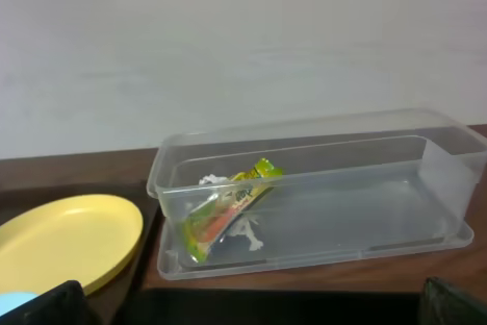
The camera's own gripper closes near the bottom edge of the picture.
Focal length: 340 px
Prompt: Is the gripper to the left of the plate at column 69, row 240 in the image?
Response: no

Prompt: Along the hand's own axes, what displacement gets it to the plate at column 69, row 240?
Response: left by 211 mm / down by 153 mm / forward by 263 mm

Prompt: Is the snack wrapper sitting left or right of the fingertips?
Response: left

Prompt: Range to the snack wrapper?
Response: 333 mm

